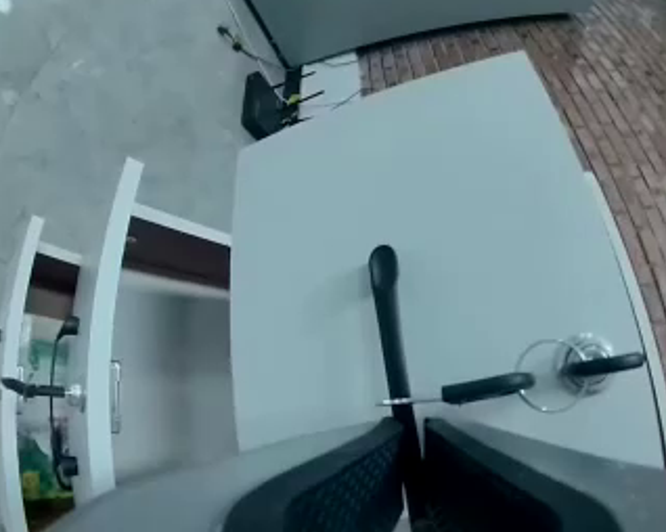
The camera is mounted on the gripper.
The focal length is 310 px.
Operator: Please tell me whether point (208, 287) or point (558, 38) is farther from the camera.
Robot: Point (558, 38).
Operator: camera to point (629, 413) distance pls
Robot: About 81 millimetres.
Operator: Depth of point (560, 296) from the viewer?
Robot: About 98 millimetres.
Operator: Please report the distance between the lens and point (189, 149).
Robot: About 788 millimetres.
Operator: Depth to point (484, 38), please.
Robot: About 1153 millimetres.
Operator: Estimate the distance from the camera to point (528, 220).
Robot: About 106 millimetres.
